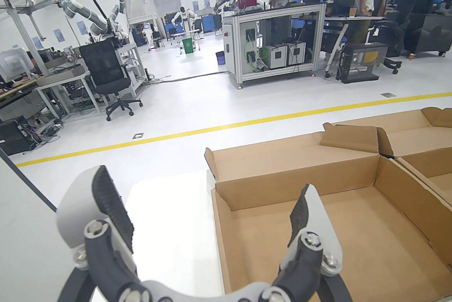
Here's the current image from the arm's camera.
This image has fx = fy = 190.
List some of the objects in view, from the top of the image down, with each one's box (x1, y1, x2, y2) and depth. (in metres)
1. black office chair: [194, 19, 203, 39]; 5.667 m
2. green bin: [182, 38, 194, 54]; 5.428 m
3. black office chair: [79, 40, 143, 121]; 2.714 m
4. blue bin: [216, 51, 226, 65]; 3.928 m

